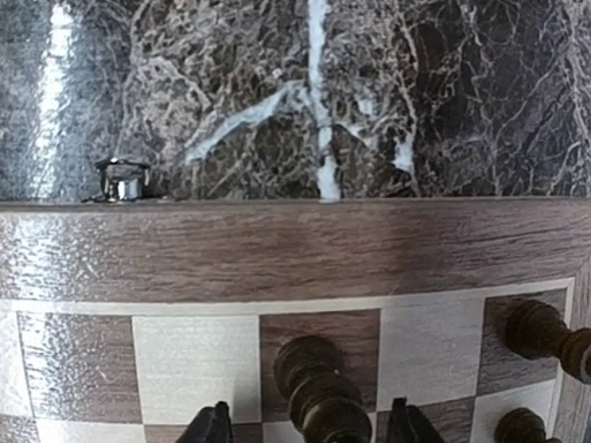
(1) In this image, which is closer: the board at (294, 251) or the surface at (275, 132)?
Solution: Pretty sure it's the board at (294, 251).
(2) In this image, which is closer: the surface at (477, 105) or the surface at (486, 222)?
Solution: Pretty sure it's the surface at (486, 222).
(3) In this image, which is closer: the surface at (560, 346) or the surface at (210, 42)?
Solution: Pretty sure it's the surface at (560, 346).
